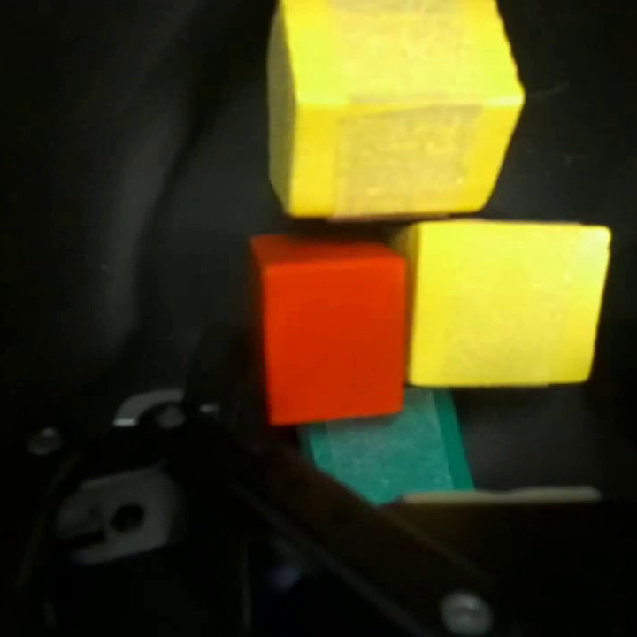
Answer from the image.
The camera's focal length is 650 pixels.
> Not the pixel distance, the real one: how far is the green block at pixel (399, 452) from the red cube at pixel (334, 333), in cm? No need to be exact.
3
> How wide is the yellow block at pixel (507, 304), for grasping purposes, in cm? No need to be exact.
4
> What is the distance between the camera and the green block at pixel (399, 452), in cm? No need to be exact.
14
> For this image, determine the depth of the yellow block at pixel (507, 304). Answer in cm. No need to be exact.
13
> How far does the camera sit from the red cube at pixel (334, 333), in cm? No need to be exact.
13
